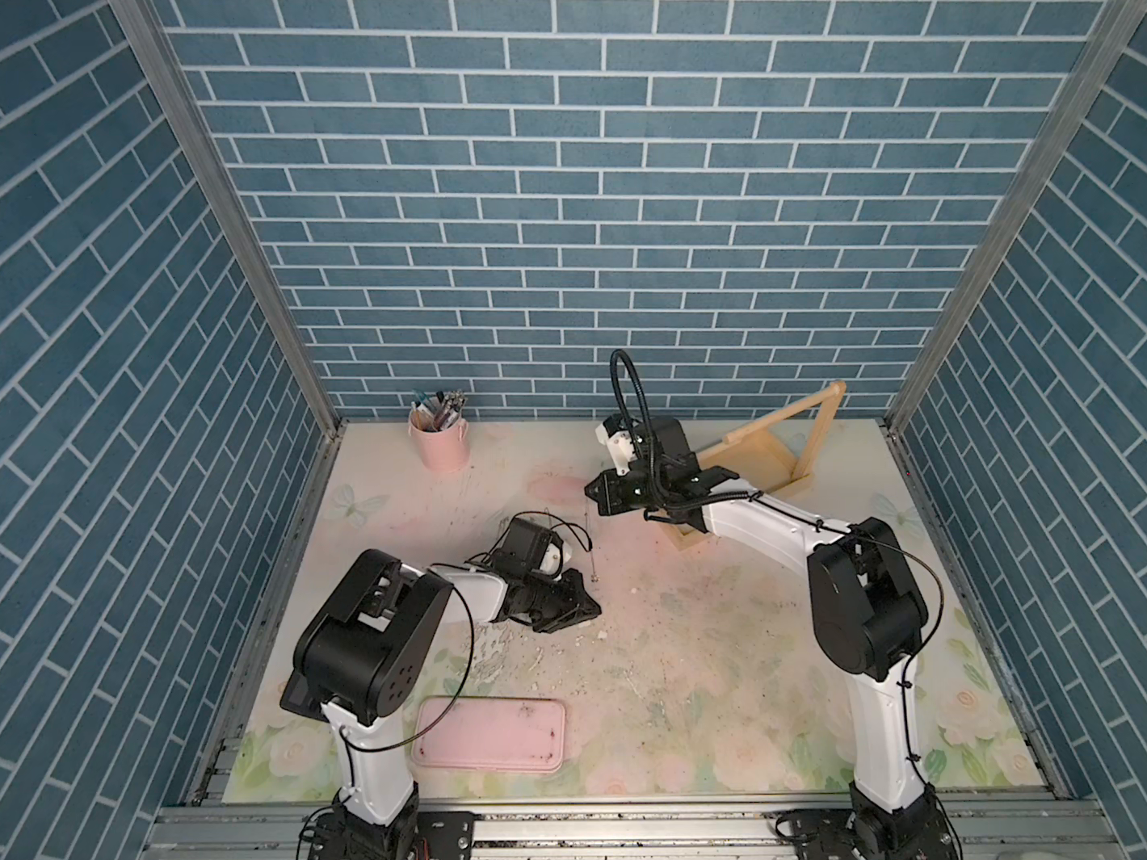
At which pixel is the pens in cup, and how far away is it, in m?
(443, 409), 1.020 m
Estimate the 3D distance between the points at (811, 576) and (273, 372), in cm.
97.5
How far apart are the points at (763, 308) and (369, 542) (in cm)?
81.5
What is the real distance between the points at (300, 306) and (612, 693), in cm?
85.0
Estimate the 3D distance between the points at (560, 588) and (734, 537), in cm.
29.5
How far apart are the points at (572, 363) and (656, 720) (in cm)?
65.9
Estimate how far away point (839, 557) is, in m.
0.56
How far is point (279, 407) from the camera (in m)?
1.09
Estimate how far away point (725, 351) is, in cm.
113.4
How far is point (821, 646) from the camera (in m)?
0.60
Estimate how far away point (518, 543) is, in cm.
80.9
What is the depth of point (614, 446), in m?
0.89
